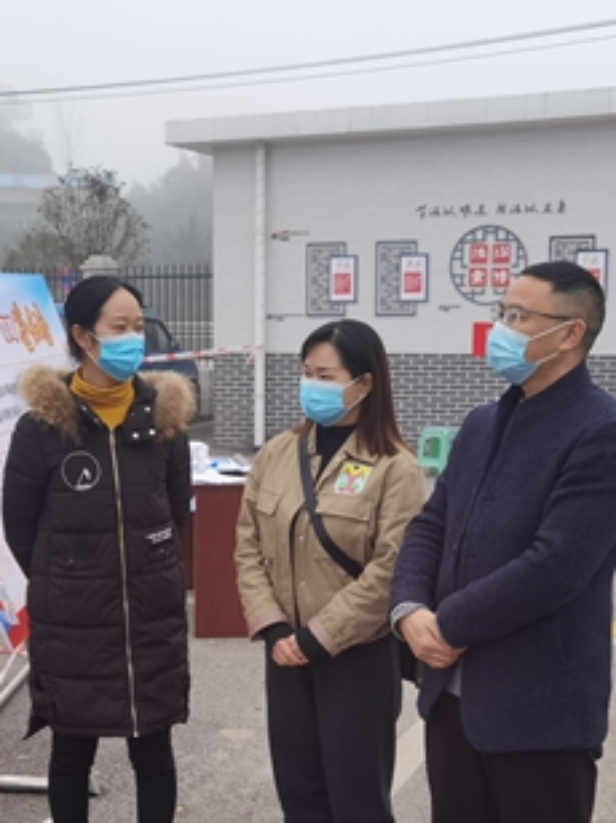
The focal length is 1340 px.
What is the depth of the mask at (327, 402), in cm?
312.8
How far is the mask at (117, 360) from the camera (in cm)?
316.2
